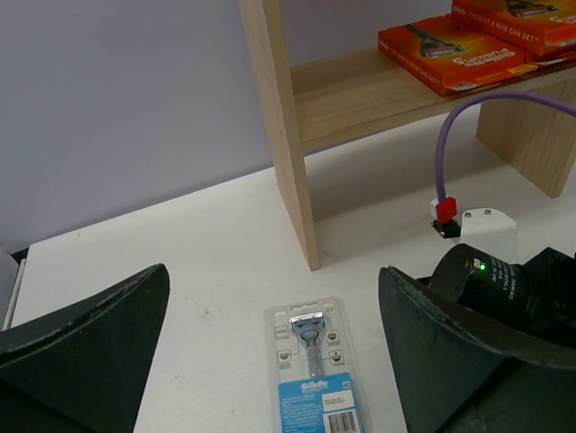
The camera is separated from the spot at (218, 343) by 50.1 cm.
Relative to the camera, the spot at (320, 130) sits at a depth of 43.5 cm.
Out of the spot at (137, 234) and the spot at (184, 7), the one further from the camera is the spot at (137, 234).
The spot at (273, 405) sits 43.2 cm from the camera.
